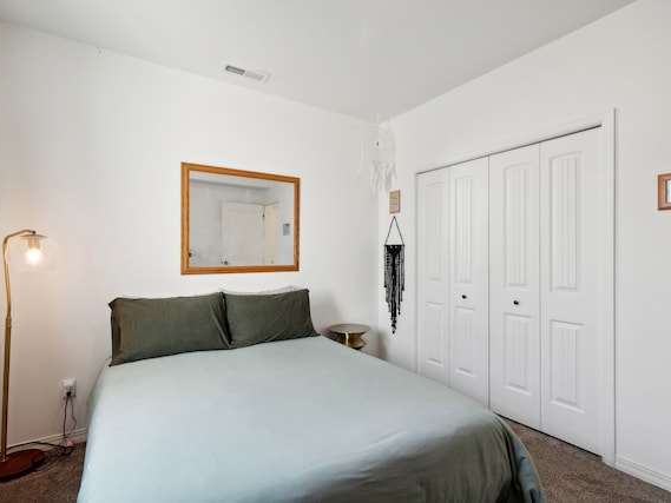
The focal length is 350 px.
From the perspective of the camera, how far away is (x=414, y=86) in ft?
9.76

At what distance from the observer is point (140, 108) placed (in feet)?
8.27

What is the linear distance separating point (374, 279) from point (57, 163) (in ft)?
9.17

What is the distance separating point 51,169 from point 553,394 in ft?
11.8

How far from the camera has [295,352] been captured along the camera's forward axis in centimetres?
230

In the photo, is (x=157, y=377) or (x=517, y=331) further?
(x=517, y=331)

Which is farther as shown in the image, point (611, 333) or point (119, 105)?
point (119, 105)

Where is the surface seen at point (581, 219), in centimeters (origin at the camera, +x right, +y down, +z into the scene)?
(155, -20, 224)

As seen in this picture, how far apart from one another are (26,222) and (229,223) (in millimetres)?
1270

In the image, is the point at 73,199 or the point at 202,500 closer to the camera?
the point at 202,500

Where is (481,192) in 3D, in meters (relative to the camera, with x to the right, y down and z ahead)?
(1.16, -0.47, 2.82)

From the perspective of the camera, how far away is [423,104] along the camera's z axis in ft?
10.9

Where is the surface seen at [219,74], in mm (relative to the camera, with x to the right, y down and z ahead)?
(-902, -1380, 2741)

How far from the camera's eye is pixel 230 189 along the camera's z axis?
2.88 metres

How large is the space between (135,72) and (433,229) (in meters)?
2.66

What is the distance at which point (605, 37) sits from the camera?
2.11 metres

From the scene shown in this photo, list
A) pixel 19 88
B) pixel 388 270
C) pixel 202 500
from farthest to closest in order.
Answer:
pixel 388 270 > pixel 19 88 > pixel 202 500

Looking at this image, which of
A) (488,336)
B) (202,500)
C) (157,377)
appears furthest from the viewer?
(488,336)

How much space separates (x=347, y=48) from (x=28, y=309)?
8.71 feet

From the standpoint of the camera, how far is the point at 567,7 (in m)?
2.02

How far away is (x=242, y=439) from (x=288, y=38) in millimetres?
2296

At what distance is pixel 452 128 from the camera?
3.04 meters

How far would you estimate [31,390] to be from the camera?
2.18 meters
